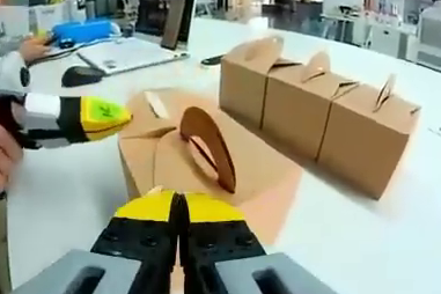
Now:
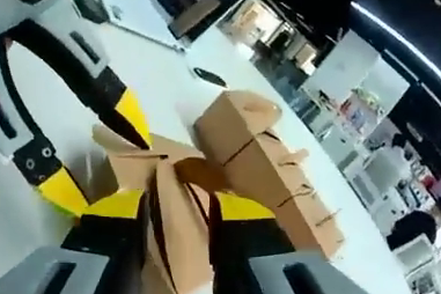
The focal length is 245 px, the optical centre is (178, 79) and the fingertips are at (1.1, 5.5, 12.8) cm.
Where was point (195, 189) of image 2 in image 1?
[196, 140]
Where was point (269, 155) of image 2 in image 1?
[289, 81]
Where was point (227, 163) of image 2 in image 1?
[263, 116]
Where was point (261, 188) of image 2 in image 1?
[302, 113]
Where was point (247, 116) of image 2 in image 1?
[251, 64]
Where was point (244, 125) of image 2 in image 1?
[253, 72]
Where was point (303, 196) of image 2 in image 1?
[346, 94]
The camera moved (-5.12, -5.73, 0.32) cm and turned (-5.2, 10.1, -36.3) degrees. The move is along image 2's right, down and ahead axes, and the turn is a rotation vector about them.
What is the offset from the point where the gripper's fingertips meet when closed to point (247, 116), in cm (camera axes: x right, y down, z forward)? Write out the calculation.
Match in image 1: (251, 64)
Lens distortion: small
Without the rotation = (251, 64) rotated by (5.2, -10.1, 36.3) degrees = (210, 76)
Disparity in y = 76 - 116 = -40 px
Pixels from centre = 76 - 79 = -3 px
Depth = (focal length × move down - pixels from centre × move ahead) / disparity = (245 × (-5.73) - (-3) × 0.32) / (-40) = (-1403.85 - (-0.96)) / (-40) = -1402.89 / (-40) = 35.1 cm
Right of the camera ≈ 10.2 cm
Down from the camera ≈ 5.5 cm
Offset = (right, down, depth) - fingertips = (10.2, 5.5, 35.1) - (1.1, 5.5, 12.8) = (9.1, 0.0, 22.3) cm
Between the fingers? no
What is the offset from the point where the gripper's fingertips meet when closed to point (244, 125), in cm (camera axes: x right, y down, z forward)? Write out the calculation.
Match in image 1: (253, 72)
Lens distortion: small
Without the rotation = (253, 72) rotated by (5.2, -10.1, 36.3) degrees = (207, 83)
Disparity in y = 83 - 125 = -42 px
Pixels from centre = 83 - 79 = 4 px
Depth = (focal length × move down - pixels from centre × move ahead) / disparity = (245 × (-5.73) - 4 × 0.32) / (-42) = (-1403.85 - 1.28) / (-42) = -1405.13 / (-42) = 33.5 cm
Right of the camera ≈ 9.5 cm
Down from the camera ≈ 6.5 cm
Offset = (right, down, depth) - fingertips = (9.5, 6.5, 33.5) - (1.1, 5.5, 12.8) = (8.4, 1.0, 20.7) cm
Between the fingers? no
